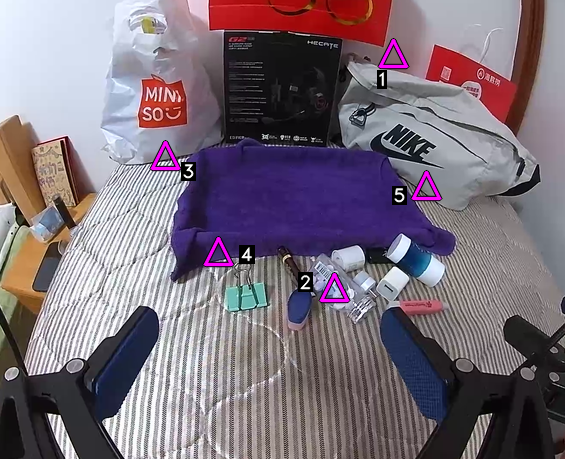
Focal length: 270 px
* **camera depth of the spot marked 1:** 18 inches
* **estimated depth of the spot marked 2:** 11 inches
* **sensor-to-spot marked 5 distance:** 17 inches
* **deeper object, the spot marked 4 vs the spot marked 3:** the spot marked 3
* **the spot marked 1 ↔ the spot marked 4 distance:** 22 inches
